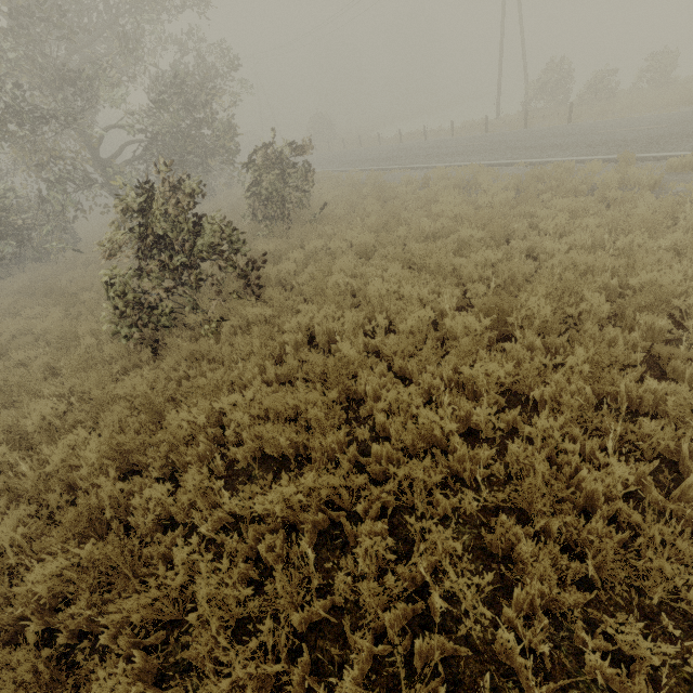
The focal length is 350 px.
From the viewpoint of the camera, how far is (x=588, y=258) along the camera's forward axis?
5.85 m

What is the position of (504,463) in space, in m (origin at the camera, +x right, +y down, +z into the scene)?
(1.72, 1.29, 3.79)

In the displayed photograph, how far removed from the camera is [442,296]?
6.68 m

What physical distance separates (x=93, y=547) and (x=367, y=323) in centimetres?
480

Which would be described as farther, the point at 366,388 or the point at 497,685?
the point at 366,388

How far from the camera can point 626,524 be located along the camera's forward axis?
119 inches

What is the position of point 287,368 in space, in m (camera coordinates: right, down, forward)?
(-0.97, 0.37, 5.72)

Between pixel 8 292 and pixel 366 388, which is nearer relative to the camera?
pixel 366 388

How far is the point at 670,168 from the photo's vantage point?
30.8 ft

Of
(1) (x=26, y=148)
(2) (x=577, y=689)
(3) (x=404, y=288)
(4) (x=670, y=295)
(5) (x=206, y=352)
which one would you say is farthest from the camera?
(1) (x=26, y=148)

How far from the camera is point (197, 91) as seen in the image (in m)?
17.2

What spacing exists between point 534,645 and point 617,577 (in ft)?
2.61

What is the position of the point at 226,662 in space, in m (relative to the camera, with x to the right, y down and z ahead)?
(-1.00, 2.63, 2.89)

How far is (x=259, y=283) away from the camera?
7723 millimetres

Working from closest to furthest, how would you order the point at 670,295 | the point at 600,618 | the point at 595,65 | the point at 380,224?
the point at 600,618 → the point at 670,295 → the point at 380,224 → the point at 595,65

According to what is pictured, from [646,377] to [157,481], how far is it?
6.31 meters

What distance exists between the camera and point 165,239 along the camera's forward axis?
668cm

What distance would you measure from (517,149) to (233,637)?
18249 millimetres

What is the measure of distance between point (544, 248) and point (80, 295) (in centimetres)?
1369

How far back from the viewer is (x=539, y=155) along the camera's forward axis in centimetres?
1345

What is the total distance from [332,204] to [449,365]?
1145 cm

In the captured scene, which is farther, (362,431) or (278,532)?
(362,431)
